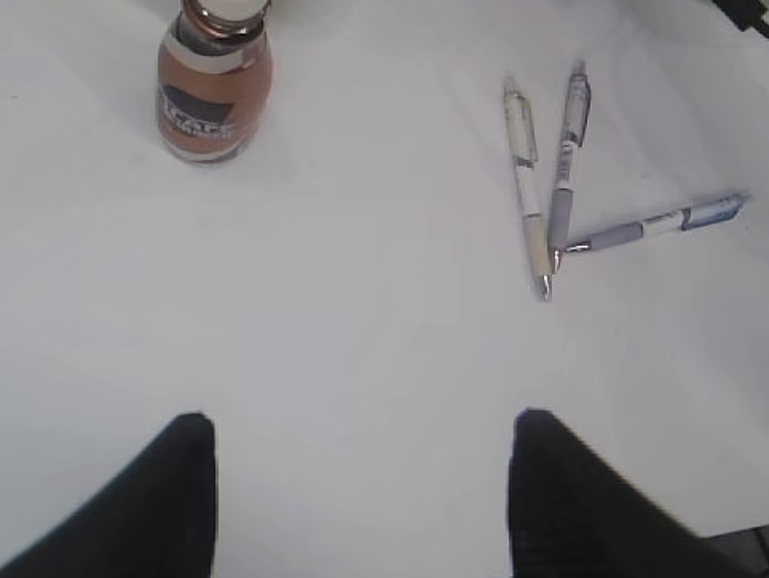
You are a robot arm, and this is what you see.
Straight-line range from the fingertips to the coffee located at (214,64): 0.269 m.
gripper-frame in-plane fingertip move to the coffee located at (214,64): Left by 0.065 m; up by 0.029 m.
